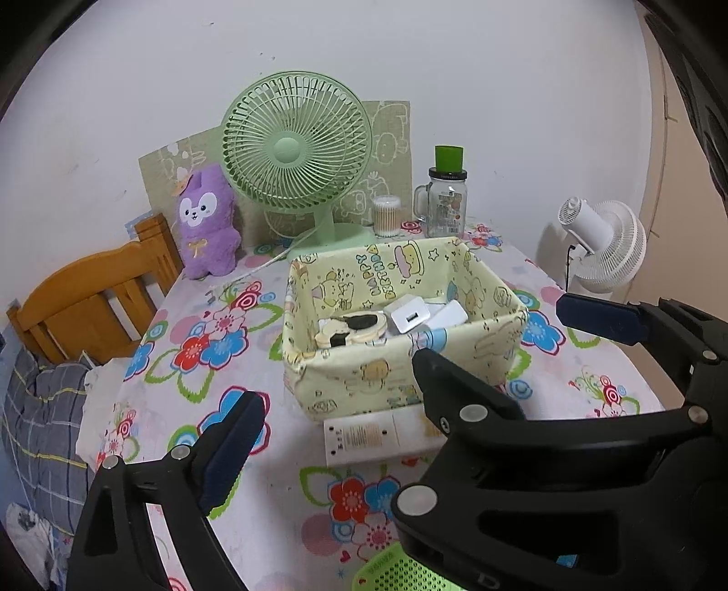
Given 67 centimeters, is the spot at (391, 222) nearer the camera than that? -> Yes.
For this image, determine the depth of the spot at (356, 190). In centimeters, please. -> ~55.9 centimeters.
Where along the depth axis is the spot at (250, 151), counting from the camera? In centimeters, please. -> ~29.8 centimeters.
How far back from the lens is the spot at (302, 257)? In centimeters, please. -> ~29.3 centimeters.
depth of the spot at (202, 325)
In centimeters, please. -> ~37.6 centimeters.
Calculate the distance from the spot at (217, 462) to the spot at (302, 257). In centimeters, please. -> ~25.0 centimeters.
